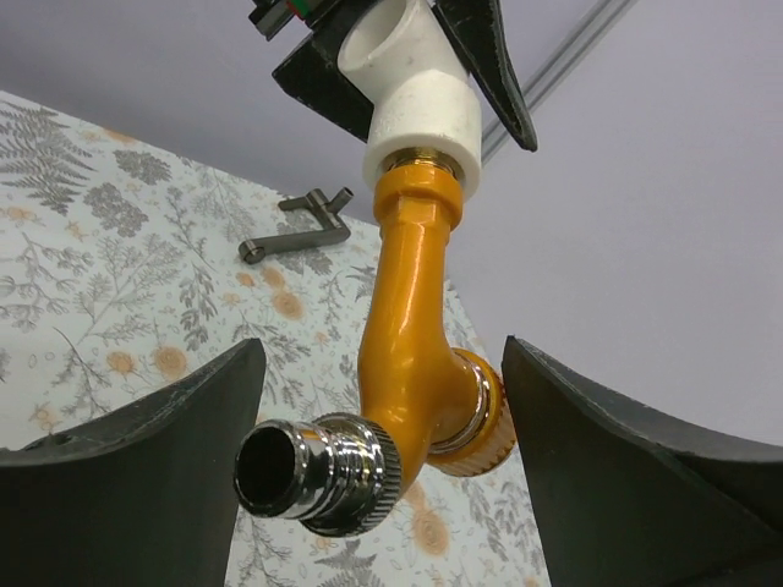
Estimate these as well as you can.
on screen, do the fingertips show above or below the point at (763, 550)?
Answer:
Above
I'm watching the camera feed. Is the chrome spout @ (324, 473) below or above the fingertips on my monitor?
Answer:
Below
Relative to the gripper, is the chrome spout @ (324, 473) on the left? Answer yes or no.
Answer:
Yes
